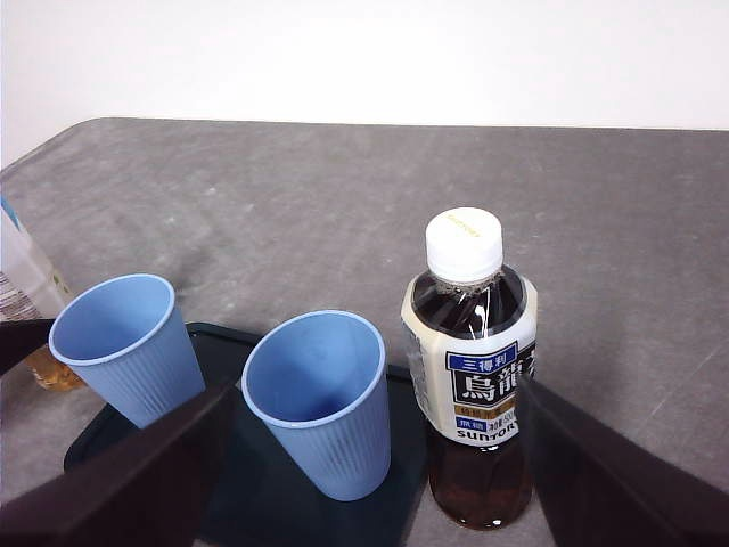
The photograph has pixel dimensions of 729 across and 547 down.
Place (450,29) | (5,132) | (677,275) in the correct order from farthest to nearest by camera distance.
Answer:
(5,132) → (450,29) → (677,275)

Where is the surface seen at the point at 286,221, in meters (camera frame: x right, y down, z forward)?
(-0.102, -0.059, 0.597)

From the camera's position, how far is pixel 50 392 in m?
0.452

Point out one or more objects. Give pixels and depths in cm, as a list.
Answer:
- dark tea bottle (473, 365): 21.4 cm

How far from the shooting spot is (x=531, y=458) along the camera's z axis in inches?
4.36

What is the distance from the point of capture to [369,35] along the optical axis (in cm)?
67.3

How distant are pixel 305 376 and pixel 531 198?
0.339 meters

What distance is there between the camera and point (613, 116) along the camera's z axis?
63.2cm

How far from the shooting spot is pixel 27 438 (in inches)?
16.43

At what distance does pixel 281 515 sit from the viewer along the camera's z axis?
0.336 m

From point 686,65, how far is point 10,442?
2.467ft

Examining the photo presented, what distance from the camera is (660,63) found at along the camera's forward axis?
575 millimetres

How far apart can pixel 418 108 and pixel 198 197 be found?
32.2 centimetres

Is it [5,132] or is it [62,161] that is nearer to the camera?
[62,161]

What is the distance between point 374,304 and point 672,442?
252 mm

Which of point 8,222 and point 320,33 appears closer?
point 8,222

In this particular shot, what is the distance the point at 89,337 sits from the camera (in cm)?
36.9

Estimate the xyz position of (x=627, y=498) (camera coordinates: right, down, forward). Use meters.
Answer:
(0.038, 0.034, 0.077)
